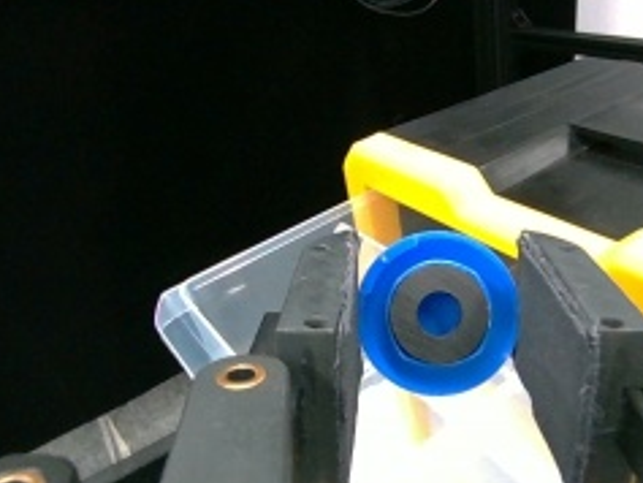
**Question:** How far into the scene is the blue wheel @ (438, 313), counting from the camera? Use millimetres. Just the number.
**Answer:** 97

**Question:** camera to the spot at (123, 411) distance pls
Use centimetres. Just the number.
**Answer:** 139.7

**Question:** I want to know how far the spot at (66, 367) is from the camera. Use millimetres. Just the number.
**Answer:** 1306

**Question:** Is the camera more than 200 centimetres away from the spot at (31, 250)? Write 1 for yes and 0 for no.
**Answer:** 0

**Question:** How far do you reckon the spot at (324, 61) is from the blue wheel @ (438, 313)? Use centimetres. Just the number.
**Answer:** 129.6

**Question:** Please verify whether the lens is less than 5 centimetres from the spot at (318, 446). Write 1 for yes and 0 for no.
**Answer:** 0

